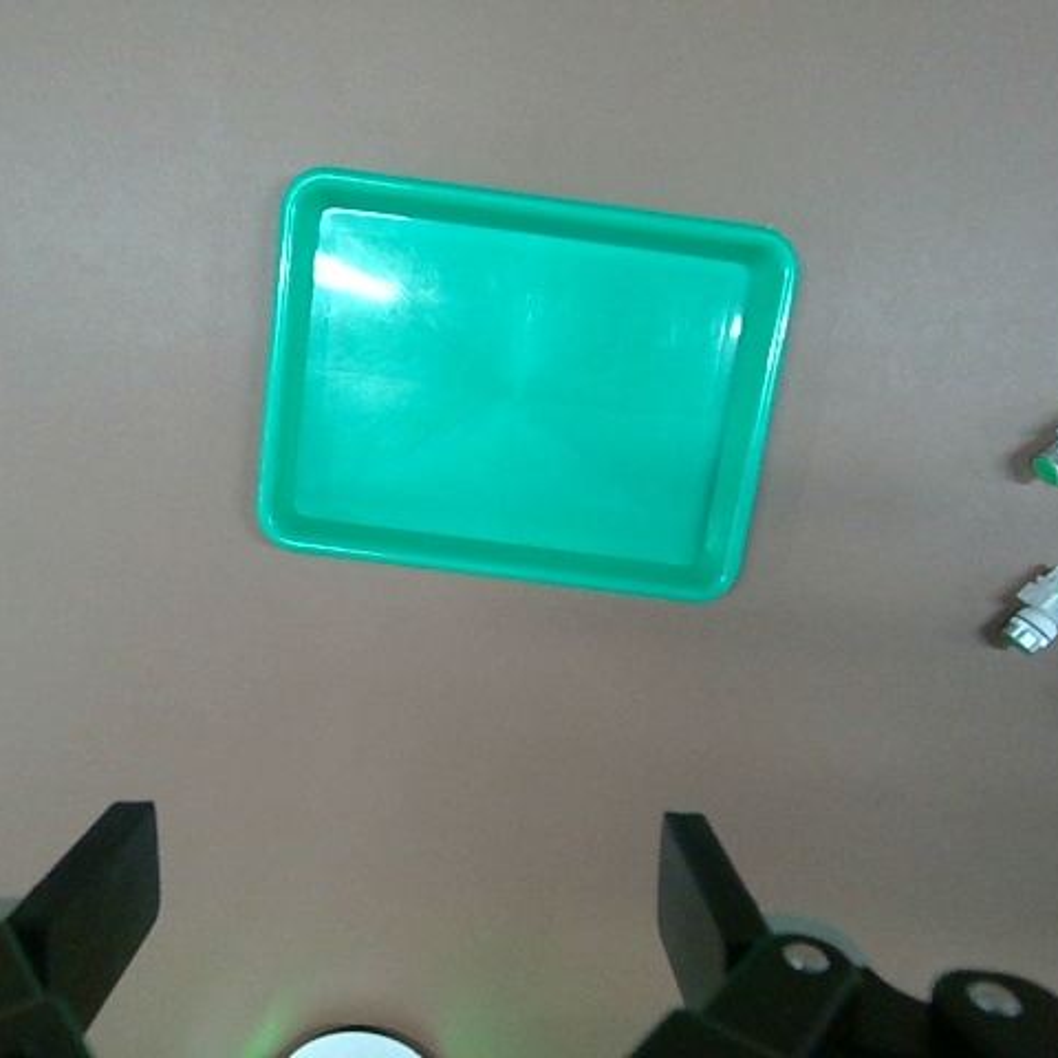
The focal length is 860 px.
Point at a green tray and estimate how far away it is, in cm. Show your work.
Pixel: (523, 411)
Endpoints: (271, 354), (771, 421)
Apparent size = sqrt((771 - 271)^2 + (421 - 354)^2) = 504 px
Actual size ≈ 33.8 cm
Depth = focal length * actual size / apparent size = 860 * 33.8 / 504 = 57.7 cm
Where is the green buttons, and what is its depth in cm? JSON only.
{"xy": [1052, 607], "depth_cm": 59.8}
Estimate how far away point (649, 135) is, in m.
0.56
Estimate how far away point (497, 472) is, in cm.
60.5
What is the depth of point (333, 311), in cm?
58.1
